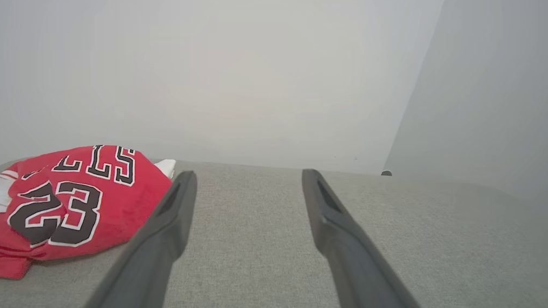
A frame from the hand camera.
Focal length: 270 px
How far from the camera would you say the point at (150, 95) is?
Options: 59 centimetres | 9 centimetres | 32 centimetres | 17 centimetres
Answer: 59 centimetres
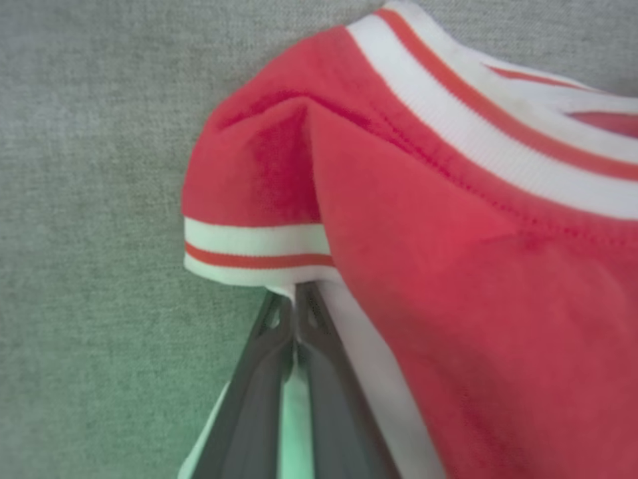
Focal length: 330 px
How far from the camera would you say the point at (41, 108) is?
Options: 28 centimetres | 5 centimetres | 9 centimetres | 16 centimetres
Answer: 9 centimetres
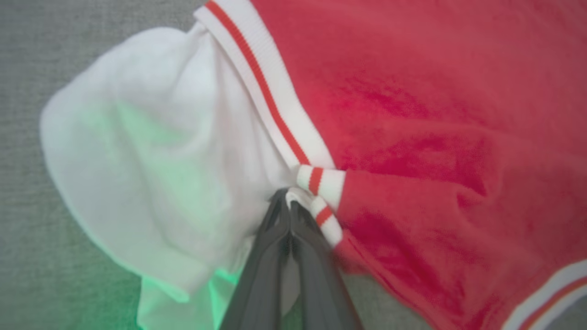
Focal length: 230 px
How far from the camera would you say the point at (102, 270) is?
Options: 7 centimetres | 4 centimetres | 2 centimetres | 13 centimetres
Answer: 7 centimetres
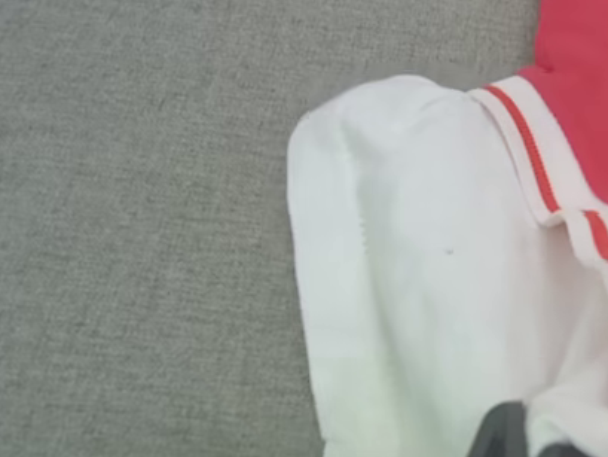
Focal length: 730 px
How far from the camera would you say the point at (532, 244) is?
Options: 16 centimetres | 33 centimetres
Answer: 16 centimetres
